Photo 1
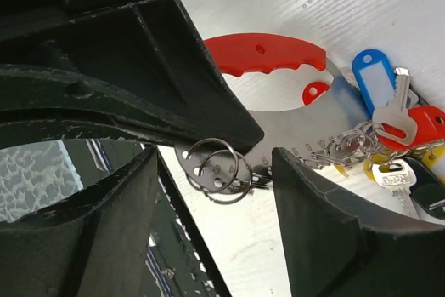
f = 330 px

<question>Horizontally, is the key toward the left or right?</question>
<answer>Right</answer>
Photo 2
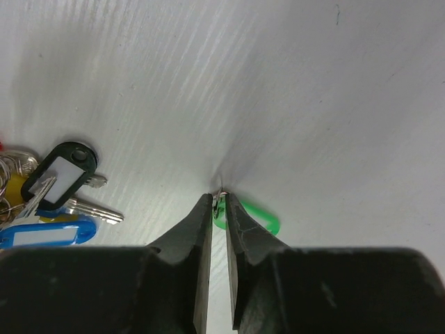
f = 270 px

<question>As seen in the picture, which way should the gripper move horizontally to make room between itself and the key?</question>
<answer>Right</answer>
